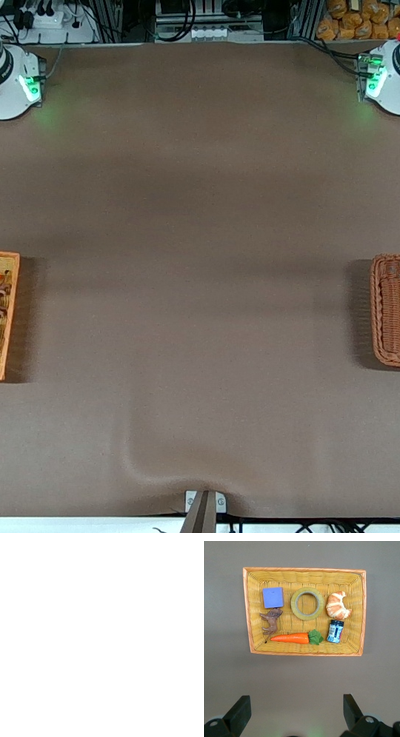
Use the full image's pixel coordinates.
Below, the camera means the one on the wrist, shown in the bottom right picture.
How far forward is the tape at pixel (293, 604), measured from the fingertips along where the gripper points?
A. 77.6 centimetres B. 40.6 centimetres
B
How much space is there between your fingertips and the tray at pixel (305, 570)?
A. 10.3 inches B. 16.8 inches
B
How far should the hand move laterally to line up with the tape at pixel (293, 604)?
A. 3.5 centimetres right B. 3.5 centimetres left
B
